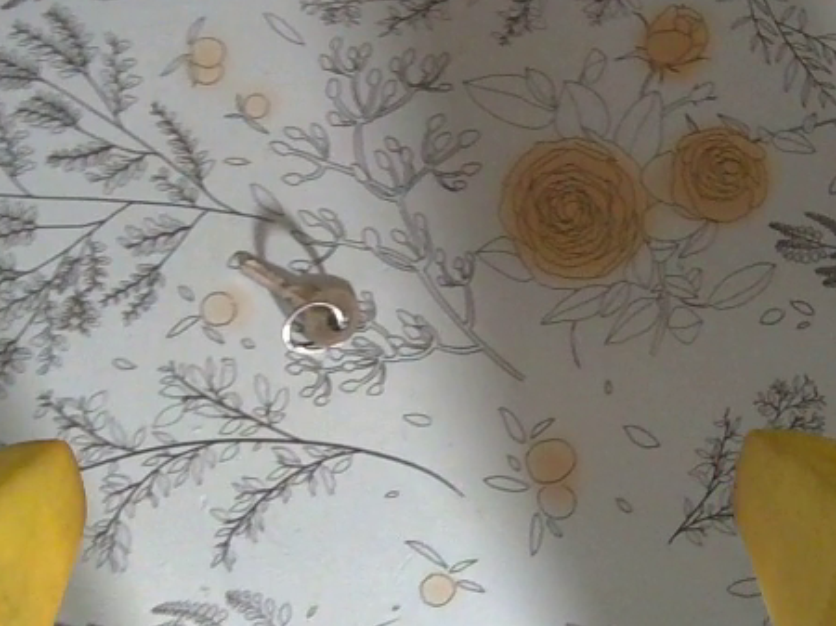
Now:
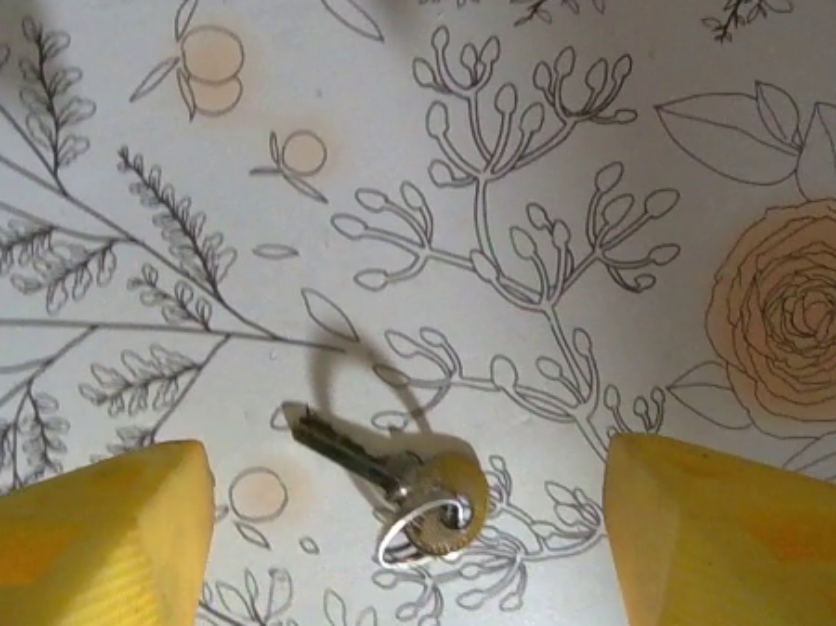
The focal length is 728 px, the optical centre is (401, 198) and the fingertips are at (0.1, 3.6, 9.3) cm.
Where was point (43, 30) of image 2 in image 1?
[117, 39]
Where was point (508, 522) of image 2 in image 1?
[373, 335]
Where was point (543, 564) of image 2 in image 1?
[396, 364]
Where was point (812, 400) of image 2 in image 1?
[572, 264]
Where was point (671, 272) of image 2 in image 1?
[476, 179]
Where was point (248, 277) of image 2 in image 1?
[220, 176]
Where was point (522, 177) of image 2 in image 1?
[383, 121]
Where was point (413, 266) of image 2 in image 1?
[317, 172]
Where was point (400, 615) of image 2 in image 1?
[303, 394]
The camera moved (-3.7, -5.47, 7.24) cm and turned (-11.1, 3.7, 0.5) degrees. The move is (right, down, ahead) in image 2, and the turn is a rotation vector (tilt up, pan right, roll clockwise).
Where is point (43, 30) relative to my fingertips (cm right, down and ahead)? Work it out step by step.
In image 1: (117, 39)
Lens distortion: small
Without the rotation = (117, 39) rotated by (11.1, -3.7, -0.5) degrees = (38, -122)
Shift in y = -122 - 30 = -152 px
Pixels from centre = -122 - 198 = -320 px
Depth = (focal length * move down - pixels from centre * move ahead) / shift = (728 * (-5.47) - (-320) * 7.24) / (-152) = (-3982.16 - (-2316.8)) / (-152) = -1665.36 / (-152) = 11.0 cm
Right of the camera = (x - centre x) * depth / focal length = (43 - 401) * 11.0 / 728 = -5.4 cm
Down from the camera = (y - centre y) * depth / focal length = (30 - 198) * 11.0 / 728 = -2.5 cm
Offset = (right, down, depth) - fingertips = (-5.4, -2.5, 11.0) - (0.1, 3.6, 9.3) = (-5.5, -6.1, 1.7) cm
Would the fingertips close on that exact spot? no
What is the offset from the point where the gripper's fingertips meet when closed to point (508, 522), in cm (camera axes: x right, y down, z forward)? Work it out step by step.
In image 1: (373, 335)
Lens distortion: small
Without the rotation = (373, 335) rotated by (11.1, -3.7, -0.5) degrees = (327, 193)
Shift in y = 193 - 522 = -329 px
Pixels from centre = 193 - 198 = -5 px
Depth = (focal length * move down - pixels from centre * move ahead) / shift = (728 * (-5.47) - (-5) * 7.24) / (-329) = (-3982.16 - (-36.2)) / (-329) = -3945.96 / (-329) = 12.0 cm
Right of the camera = (x - centre x) * depth / focal length = (508 - 401) * 12.0 / 728 = 1.8 cm
Down from the camera = (y - centre y) * depth / focal length = (522 - 198) * 12.0 / 728 = 5.3 cm
Offset = (right, down, depth) - fingertips = (1.8, 5.3, 12.0) - (0.1, 3.6, 9.3) = (1.7, 1.7, 2.7) cm
Would the fingertips close on that exact spot? no
